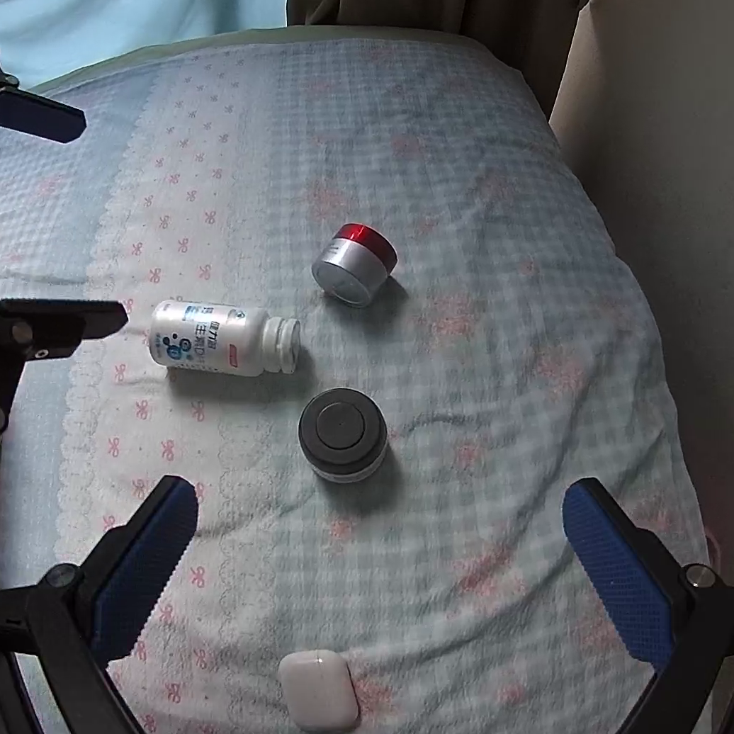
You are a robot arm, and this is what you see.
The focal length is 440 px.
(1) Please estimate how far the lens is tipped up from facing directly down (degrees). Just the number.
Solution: 22
